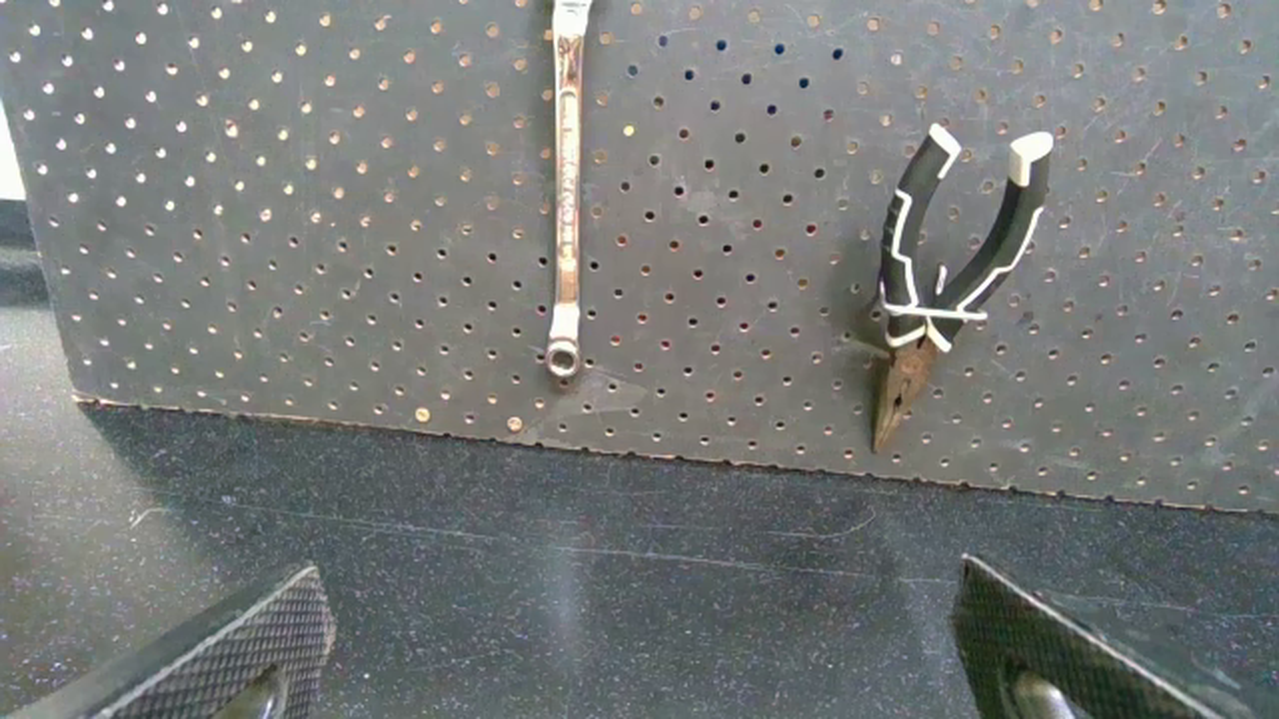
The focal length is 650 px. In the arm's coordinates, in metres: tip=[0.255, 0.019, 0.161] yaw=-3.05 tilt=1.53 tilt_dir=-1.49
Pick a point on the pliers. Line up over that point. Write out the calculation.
Pliers: pixel (902, 246)
Where the gripper would land: below the picture
Error right in the picture ≈ 0.105 m
Error up in the picture ≈ 0.201 m
Picture right, in the arm's axes = (cos(yaw), sin(yaw)) = (cos(-3.05), sin(-3.05)) = (-0.996, -0.091)
Picture up, in the arm's axes = (-sin(yaw), cos(yaw)) = (0.091, -0.996)
Move = error right * picture right + error up * picture up = 0.105 * (-0.996, -0.091) + 0.201 * (0.091, -0.996) = (-0.086, -0.210) m
Target = tip + move = (0.255, 0.019) + (-0.086, -0.210) = (0.169, -0.191) m
Length of the move = sqrt((-0.086)^2 + (-0.210)^2) = 0.227 m
Lined up before moving (within 0.02 m)? 0.227 >= 0.02, so no
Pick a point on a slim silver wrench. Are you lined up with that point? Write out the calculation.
Slim silver wrench: pixel (566, 190)
Where the gripper would land: below the picture
Error right in the picture ≈ -0.042 m
Error up in the picture ≈ 0.238 m
Picture right, in the arm's axes = (cos(yaw), sin(yaw)) = (cos(-3.05), sin(-3.05)) = (-0.996, -0.091)
Picture up, in the arm's axes = (-sin(yaw), cos(yaw)) = (0.091, -0.996)
Move = error right * picture right + error up * picture up = -0.042 * (-0.996, -0.091) + 0.238 * (0.091, -0.996) = (0.063, -0.233) m
Target = tip + move = (0.255, 0.019) + (0.063, -0.233) = (0.318, -0.214) m
Length of the move = sqrt(0.063^2 + (-0.233)^2) = 0.241 m
Lined up (within 0.02 m)? 0.241 >= 0.02, so no
